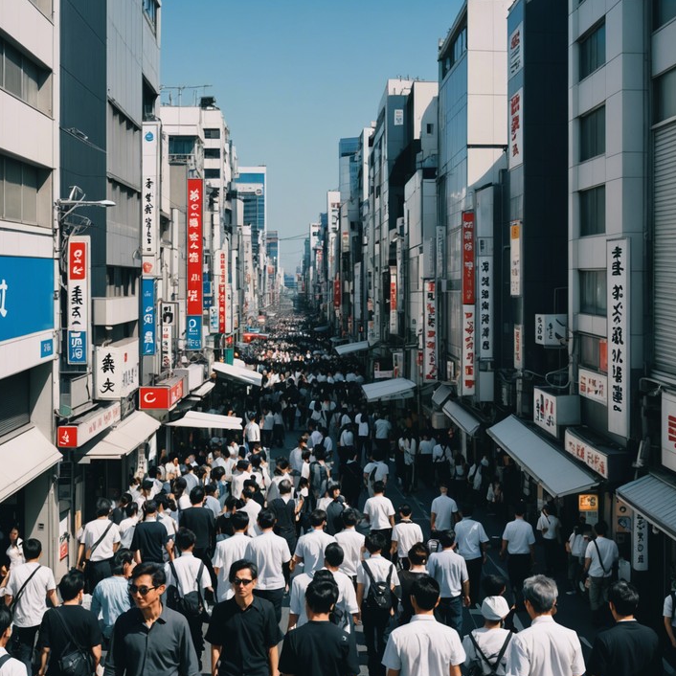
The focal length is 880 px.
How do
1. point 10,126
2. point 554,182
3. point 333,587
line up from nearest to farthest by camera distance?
point 333,587, point 10,126, point 554,182

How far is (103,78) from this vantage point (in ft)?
61.5

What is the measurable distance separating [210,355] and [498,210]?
18348 millimetres

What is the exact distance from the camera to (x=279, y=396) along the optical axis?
32983 millimetres

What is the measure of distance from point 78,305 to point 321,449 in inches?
210

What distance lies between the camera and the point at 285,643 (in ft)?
18.9

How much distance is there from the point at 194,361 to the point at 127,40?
1359 cm

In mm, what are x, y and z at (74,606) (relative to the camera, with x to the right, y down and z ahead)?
(-2207, 2247, 7306)

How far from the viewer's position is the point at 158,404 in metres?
21.5

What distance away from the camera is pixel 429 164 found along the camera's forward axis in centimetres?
3821

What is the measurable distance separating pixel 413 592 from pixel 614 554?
6914 millimetres

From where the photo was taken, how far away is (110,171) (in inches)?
761

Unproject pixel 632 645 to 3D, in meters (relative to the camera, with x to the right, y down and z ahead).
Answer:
(2.08, 2.17, 6.21)

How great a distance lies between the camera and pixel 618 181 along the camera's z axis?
14.4 metres

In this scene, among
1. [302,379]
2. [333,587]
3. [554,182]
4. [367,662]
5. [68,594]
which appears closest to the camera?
[333,587]

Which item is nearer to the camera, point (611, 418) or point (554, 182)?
point (611, 418)

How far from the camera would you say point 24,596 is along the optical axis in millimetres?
9072

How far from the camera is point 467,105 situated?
86.6 feet

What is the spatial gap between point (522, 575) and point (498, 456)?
983 cm

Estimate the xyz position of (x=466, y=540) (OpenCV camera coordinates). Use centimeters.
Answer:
(166, 261, 1133)

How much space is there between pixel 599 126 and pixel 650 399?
545 cm

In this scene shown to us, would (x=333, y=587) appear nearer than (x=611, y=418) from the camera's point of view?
Yes

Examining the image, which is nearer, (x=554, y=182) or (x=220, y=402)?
(x=554, y=182)
